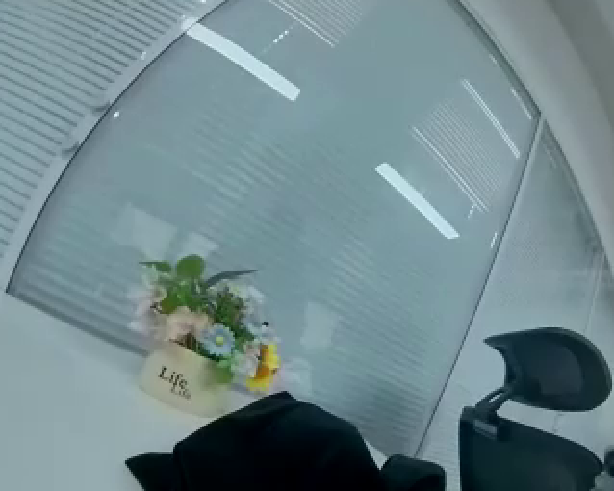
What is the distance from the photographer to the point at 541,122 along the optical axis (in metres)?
1.140

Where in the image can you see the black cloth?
(264, 457)

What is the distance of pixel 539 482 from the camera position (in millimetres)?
260

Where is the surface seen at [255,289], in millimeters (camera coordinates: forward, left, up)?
(456, 81, -65)

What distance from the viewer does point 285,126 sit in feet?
2.313

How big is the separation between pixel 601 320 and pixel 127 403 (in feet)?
7.894

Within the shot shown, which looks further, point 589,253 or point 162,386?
point 589,253

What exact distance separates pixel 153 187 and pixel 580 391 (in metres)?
0.898

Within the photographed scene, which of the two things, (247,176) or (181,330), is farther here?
(247,176)

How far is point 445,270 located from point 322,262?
392 millimetres

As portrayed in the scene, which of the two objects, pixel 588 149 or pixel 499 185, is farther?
pixel 588 149

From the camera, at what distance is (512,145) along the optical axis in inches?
40.25

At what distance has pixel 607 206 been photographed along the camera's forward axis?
4.586ft

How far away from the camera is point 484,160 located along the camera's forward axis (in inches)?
36.80

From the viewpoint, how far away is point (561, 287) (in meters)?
1.088

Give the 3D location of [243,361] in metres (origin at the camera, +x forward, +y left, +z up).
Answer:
(0.347, 0.084, -0.138)

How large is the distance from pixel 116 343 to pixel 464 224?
957 millimetres

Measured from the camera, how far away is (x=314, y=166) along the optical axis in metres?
0.714
